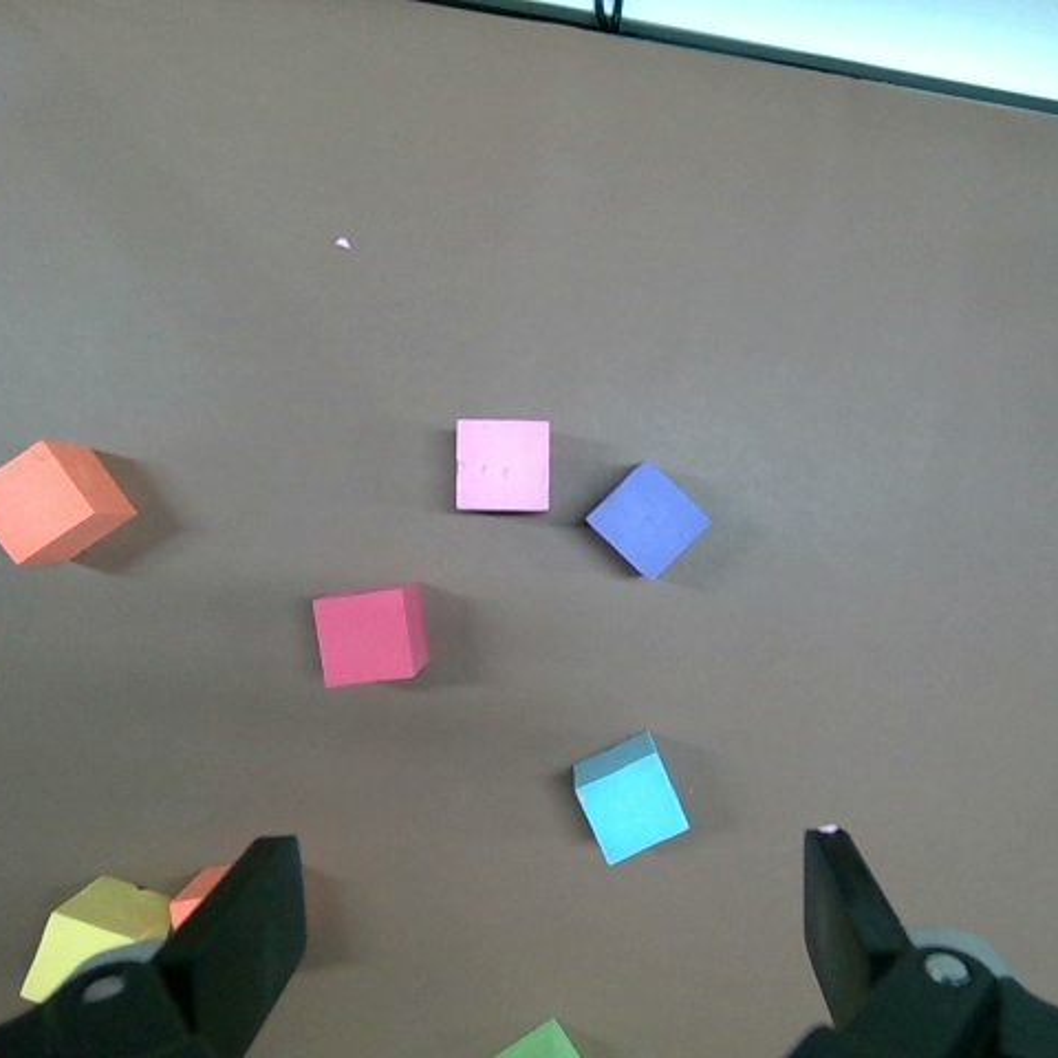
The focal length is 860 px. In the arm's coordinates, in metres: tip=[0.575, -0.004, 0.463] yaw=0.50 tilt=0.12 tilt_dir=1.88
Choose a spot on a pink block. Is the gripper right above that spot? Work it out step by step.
Pink block: pixel (373, 640)
Spot straight below the gripper: (577, 613)
Offset right in the image ≈ -0.134 m
Offset up in the image ≈ -0.010 m
Image right, in the arm's axes = (cos(yaw), sin(yaw)) = (cos(0.50), sin(0.50)) = (0.878, 0.479)
Image up, in the arm's axes = (-sin(yaw), cos(yaw)) = (-0.479, 0.878)
Move = offset right × image right + offset up × image up = -0.134 × (0.878, 0.479) + (-0.010) × (-0.479, 0.878) = (-0.113, -0.073) m
Target = tip + move = (0.575, -0.004) + (-0.113, -0.073) = (0.462, -0.077) m
Distance to move = √((-0.113)² + (-0.073)²) = 0.135 m
Lined up (within 0.02 m)? 0.135 ≥ 0.02, so no
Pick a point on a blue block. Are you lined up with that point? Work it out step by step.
Blue block: pixel (646, 519)
Spot straight below the gripper: (577, 613)
Offset right in the image ≈ 0.047 m
Offset up in the image ≈ 0.068 m
Image right, in the arm's axes = (cos(yaw), sin(yaw)) = (cos(0.50), sin(0.50)) = (0.878, 0.479)
Image up, in the arm's axes = (-sin(yaw), cos(yaw)) = (-0.479, 0.878)
Move = offset right × image right + offset up × image up = 0.047 × (0.878, 0.479) + 0.068 × (-0.479, 0.878) = (0.009, 0.082) m
Target = tip + move = (0.575, -0.004) + (0.009, 0.082) = (0.584, 0.078) m
Distance to move = √(0.009² + 0.082²) = 0.082 m
Lined up (within 0.02 m)? 0.082 ≥ 0.02, so no
